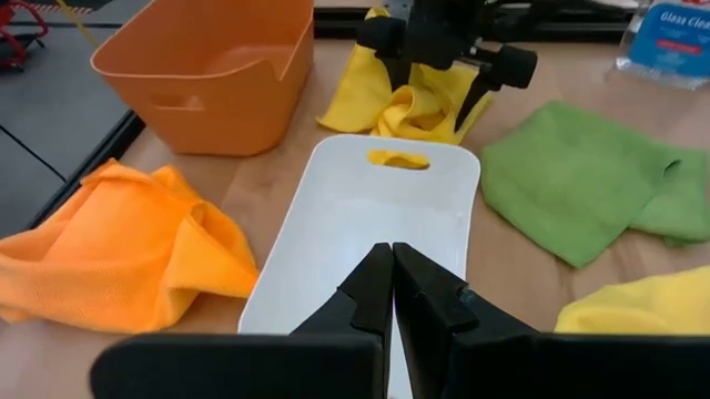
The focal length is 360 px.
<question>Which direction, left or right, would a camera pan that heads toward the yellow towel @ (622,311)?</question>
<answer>right</answer>
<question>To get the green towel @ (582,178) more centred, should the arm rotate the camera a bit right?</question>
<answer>yes</answer>
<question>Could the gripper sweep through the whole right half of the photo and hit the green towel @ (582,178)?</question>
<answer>yes</answer>
